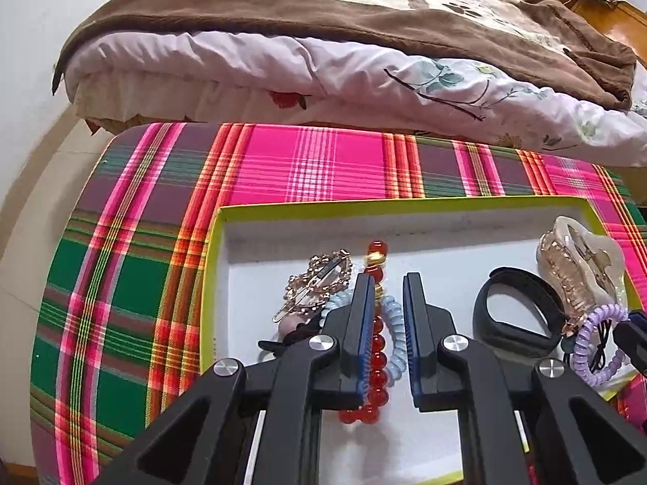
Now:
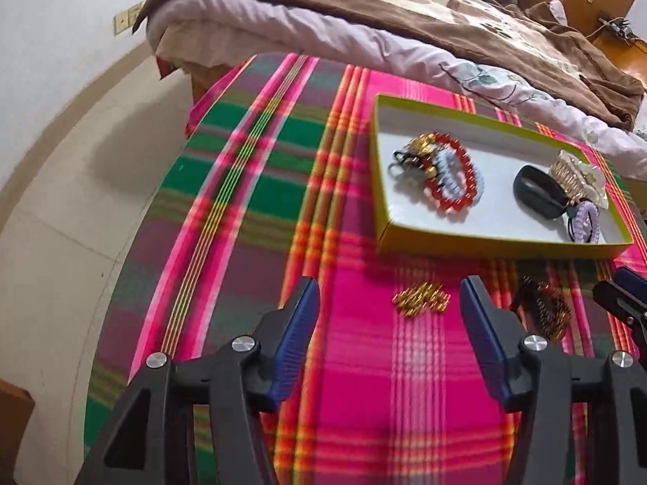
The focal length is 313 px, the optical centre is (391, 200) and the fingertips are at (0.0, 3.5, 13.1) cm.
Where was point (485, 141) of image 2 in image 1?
[432, 227]
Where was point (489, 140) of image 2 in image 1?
[438, 225]
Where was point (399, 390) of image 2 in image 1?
out of view
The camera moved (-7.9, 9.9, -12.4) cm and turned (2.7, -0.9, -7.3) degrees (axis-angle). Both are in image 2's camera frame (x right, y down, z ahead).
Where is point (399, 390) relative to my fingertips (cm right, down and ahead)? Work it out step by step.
In image 1: out of view, so can't triangulate
Estimated depth ≈ 15.2 cm
Right of the camera ≈ 0.4 cm
Down from the camera ≈ 10.7 cm
From the fingertips = (right, down, depth) - fingertips = (0.4, 10.7, 15.2) - (0.0, 3.5, 13.1) = (0.4, 7.2, 2.1) cm
Between the fingers? no
